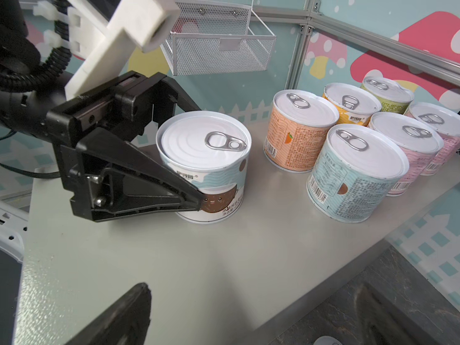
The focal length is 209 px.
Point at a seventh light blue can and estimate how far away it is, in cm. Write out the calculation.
Location: (204, 145)
Edges: (193, 111), (228, 217)
Apparent size = √((228 - 193)² + (217 - 111)²) = 112 px
Real size ≈ 9.6 cm
Depth = focal length × real size / apparent size = 209 × 9.6 / 112 = 17.9 cm
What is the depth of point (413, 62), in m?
0.484
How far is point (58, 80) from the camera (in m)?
0.157
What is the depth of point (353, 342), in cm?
44.7
